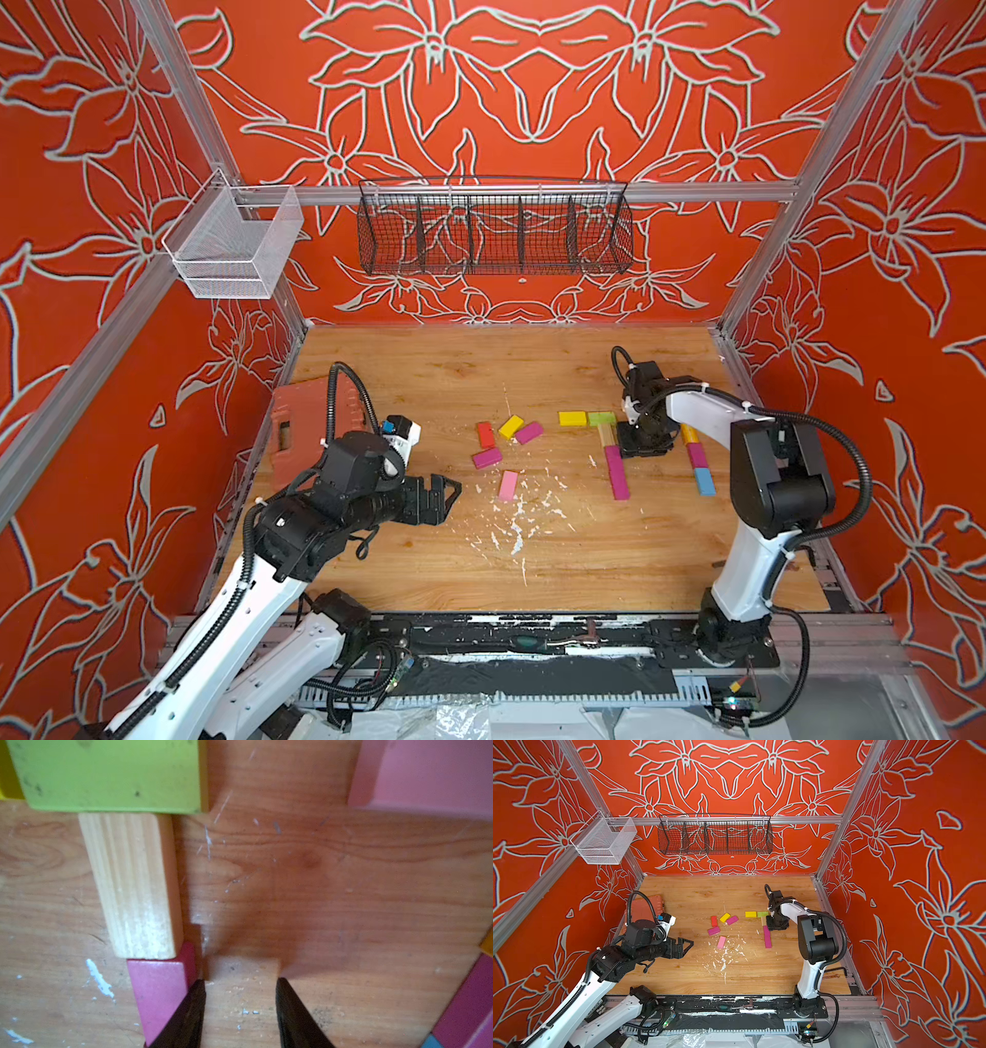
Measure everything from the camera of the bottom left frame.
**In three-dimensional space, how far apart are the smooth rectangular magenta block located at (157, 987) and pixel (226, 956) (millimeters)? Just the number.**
38

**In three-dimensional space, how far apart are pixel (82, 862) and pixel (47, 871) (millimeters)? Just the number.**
20

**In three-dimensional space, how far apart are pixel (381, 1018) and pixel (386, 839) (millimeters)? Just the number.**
106

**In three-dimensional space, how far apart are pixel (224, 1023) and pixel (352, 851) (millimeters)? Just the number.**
123

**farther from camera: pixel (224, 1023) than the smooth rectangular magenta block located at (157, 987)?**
yes

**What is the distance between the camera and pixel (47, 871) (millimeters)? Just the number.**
85

